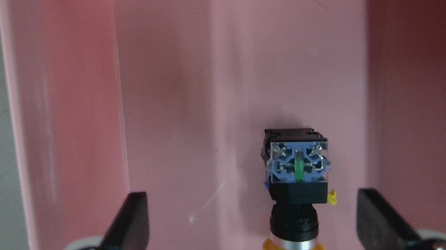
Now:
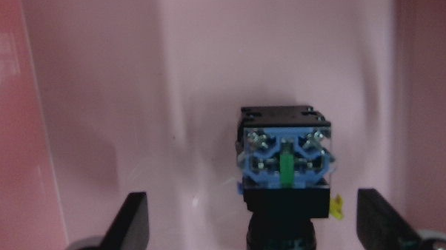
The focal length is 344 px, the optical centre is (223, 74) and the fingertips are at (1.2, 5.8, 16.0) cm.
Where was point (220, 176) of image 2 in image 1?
[249, 177]
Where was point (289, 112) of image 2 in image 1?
[298, 132]
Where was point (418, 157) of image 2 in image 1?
[387, 163]
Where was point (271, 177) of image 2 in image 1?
[289, 175]
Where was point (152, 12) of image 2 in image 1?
[207, 60]
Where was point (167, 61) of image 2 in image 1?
[215, 94]
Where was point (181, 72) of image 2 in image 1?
[224, 103]
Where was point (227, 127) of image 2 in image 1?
[254, 143]
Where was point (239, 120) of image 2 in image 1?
[264, 138]
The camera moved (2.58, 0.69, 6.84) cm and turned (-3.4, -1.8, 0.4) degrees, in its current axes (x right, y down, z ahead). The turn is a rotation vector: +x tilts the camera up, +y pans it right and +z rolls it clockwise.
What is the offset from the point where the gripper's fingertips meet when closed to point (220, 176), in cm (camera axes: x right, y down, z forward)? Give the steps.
Same point in image 1: (249, 177)
Lens distortion: small
With the camera's turn undone = (249, 177) rotated by (3.4, 1.8, -0.4) degrees = (260, 155)
Disparity in x = 260 - 220 = 40 px
Pixels from centre = 260 - 223 = 37 px
Depth = (focal length * move right - pixels from centre * move ahead) / disparity = (344 * 2.58 - 37 * 6.84) / 40 = (887.52 - 253.08) / 40 = 634.44 / 40 = 15.9 cm
Right of the camera = (x - centre x) * depth / focal length = (220 - 223) * 15.9 / 344 = -0.1 cm
Down from the camera = (y - centre y) * depth / focal length = (176 - 74) * 15.9 / 344 = 4.7 cm
From the fingertips = (right, down, depth) - fingertips = (-0.1, 4.7, 15.9) - (1.2, 5.8, 16.0) = (-1.3, -1.1, -0.1) cm
Between the fingers? maybe
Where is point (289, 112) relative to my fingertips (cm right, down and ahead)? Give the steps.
Same point in image 1: (298, 132)
Lens distortion: small
With the camera's turn undone = (298, 132) rotated by (3.4, 1.8, -0.4) degrees = (309, 111)
Disparity in x = 309 - 289 = 20 px
Pixels from centre = 309 - 223 = 86 px
Depth = (focal length * move right - pixels from centre * move ahead) / disparity = (344 * 2.58 - 86 * 6.84) / 20 = (887.52 - 588.24) / 20 = 299.28 / 20 = 15.0 cm
Right of the camera = (x - centre x) * depth / focal length = (289 - 223) * 15.0 / 344 = 2.9 cm
Down from the camera = (y - centre y) * depth / focal length = (112 - 74) * 15.0 / 344 = 1.7 cm
From the fingertips = (right, down, depth) - fingertips = (2.9, 1.7, 15.0) - (1.2, 5.8, 16.0) = (1.7, -4.1, -1.0) cm
Between the fingers? no
